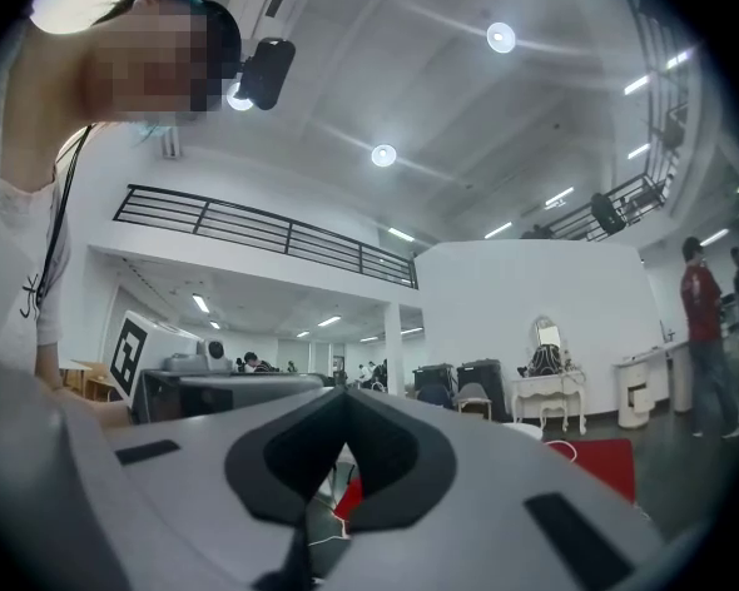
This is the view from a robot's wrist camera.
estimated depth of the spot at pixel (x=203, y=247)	2.10 m
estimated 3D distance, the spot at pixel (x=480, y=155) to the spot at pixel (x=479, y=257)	3.13 m
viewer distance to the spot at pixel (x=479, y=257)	3.28 m
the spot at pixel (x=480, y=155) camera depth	3.98 m
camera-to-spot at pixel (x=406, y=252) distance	6.78 m
